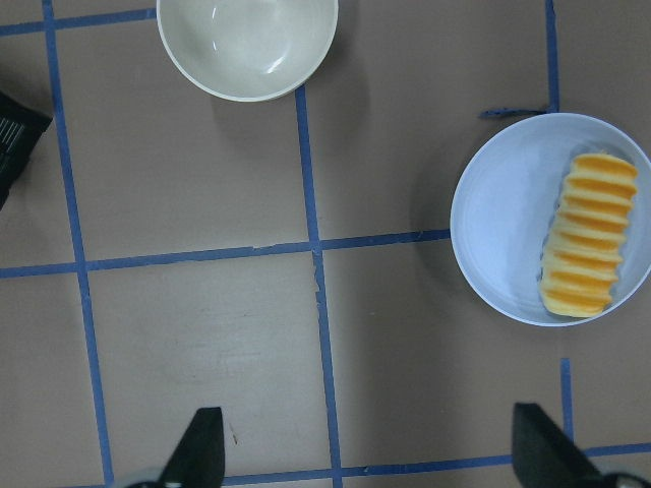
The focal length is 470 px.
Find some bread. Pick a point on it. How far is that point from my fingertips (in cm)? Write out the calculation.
Where the fingertips would meet: at (364, 414), depth ≈ 16.0 cm
Bread: at (590, 249), depth ≈ 43.5 cm
Forward = object depth - fingertip depth = 43.5 - 16.0 = 27.5 cm
Right of the fingertips ≈ 22.9 cm
Down from the fingertips ≈ -5.3 cm
Total distance = √(forward² + right² + down²) = √(27.5² + 22.9² + (-5.3)²) = 36.2 cm
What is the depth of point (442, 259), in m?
0.474
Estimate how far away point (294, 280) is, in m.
0.479
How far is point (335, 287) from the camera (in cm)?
47.9
